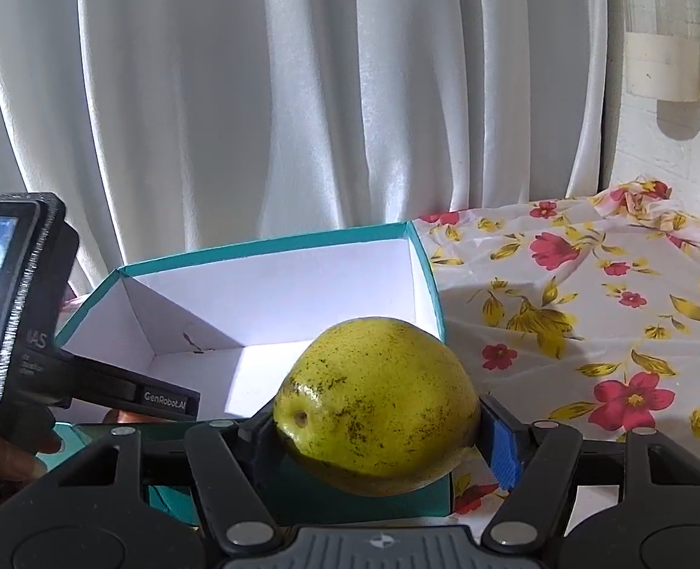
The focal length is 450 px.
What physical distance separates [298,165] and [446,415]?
51.0cm

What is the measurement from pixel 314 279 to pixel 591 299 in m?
0.281

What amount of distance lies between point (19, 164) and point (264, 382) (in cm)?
43.7

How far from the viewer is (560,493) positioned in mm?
62

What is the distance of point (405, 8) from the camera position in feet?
1.525

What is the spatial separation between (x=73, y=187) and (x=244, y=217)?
0.246 m

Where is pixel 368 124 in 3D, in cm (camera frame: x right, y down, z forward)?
(2.2, -20.7, 55.3)

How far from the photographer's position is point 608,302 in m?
0.403

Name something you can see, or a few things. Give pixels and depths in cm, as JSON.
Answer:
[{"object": "yellow-green fruit", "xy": [376, 405], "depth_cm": 10.3}]

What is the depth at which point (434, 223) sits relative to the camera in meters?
0.610

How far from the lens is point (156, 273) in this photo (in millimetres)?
401

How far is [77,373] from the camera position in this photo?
17.0cm

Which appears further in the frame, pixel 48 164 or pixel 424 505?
pixel 48 164

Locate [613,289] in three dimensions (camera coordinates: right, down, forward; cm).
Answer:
(28.0, 0.4, 41.9)

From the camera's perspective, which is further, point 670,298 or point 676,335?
point 670,298

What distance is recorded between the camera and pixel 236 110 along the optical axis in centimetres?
51.9

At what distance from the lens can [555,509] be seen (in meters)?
0.058

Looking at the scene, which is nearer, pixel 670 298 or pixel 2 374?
pixel 2 374
